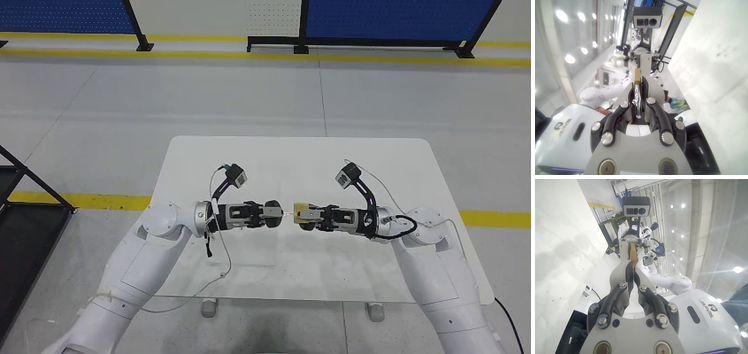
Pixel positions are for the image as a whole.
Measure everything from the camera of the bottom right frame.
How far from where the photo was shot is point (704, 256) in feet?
12.144

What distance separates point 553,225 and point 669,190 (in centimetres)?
570.3

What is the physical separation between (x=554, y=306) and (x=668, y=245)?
580.0cm

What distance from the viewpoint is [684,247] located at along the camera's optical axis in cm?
439.6

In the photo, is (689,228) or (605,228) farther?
(689,228)

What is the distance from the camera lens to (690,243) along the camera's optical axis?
4.008m

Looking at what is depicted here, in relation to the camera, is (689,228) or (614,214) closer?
(614,214)

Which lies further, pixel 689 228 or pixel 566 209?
pixel 689 228

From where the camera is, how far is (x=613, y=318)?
0.062 m

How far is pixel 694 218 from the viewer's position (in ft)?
11.043

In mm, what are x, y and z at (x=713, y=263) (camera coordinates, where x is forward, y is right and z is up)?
(3344, 3479, 155)

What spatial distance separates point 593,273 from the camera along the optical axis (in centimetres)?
39.6

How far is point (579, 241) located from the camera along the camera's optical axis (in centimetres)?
35.5

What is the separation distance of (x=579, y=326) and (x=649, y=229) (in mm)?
2543

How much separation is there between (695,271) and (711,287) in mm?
1116

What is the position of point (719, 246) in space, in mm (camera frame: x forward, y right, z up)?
(2917, 3301, 809)

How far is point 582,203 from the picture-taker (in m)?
0.431
